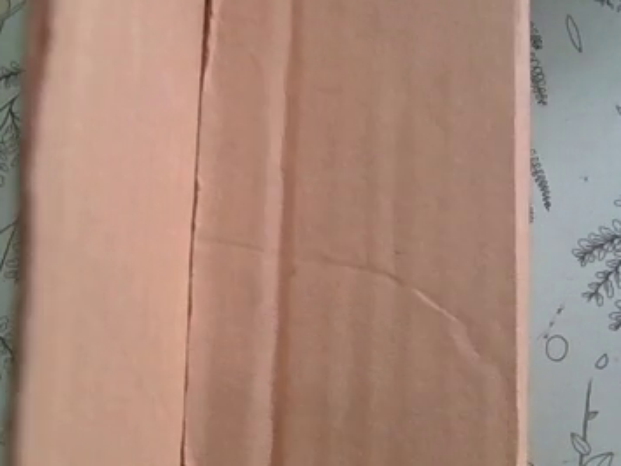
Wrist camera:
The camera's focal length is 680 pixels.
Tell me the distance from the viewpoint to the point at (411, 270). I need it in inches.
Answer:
3 in
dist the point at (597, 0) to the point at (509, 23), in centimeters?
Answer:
13 cm
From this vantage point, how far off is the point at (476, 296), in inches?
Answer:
3 in
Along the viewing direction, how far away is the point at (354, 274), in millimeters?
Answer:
72 mm
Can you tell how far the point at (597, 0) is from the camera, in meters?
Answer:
0.19 m
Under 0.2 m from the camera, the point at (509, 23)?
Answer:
Yes
